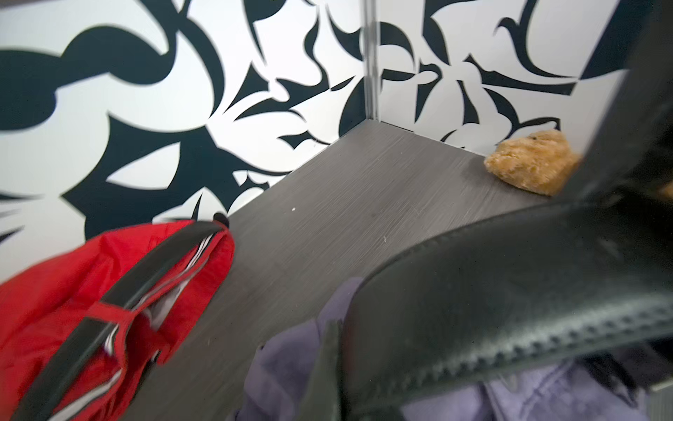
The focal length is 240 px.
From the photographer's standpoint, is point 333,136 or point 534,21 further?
point 333,136

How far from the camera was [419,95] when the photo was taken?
0.654m

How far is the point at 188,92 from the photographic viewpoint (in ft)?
1.400

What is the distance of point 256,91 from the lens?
51.6 centimetres

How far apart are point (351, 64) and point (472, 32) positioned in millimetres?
317

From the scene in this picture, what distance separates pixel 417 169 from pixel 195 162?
0.488 m

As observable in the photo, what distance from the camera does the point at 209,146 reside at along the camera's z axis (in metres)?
0.486

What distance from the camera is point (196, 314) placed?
1.216 ft

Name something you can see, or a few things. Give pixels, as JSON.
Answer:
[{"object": "belt", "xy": [510, 291]}]

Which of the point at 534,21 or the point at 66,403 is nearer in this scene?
the point at 66,403

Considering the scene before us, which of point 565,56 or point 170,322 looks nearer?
point 170,322

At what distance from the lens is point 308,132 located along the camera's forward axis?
662 millimetres

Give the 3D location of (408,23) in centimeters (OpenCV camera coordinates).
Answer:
(16.0, -40.9, 57.4)

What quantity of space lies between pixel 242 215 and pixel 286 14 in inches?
16.38

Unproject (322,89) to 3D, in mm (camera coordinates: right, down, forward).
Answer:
(-56, -289, 646)

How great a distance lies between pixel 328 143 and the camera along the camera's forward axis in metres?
0.738

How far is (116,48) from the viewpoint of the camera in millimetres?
341

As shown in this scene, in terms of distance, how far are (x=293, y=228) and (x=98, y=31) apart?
392 mm
